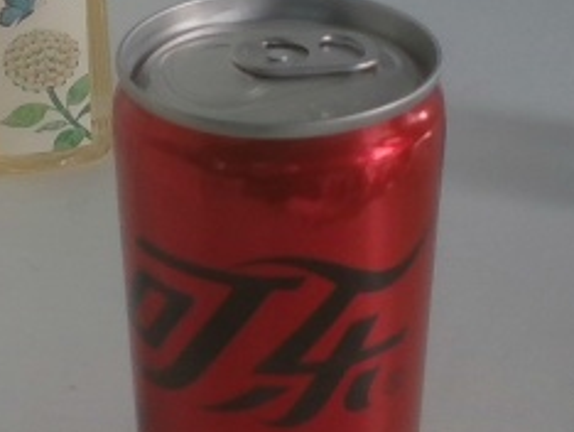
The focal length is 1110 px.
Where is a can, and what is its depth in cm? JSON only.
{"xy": [280, 295], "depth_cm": 17.4}
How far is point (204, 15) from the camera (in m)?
0.203
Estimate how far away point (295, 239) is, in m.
0.169
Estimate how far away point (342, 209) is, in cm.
16.9
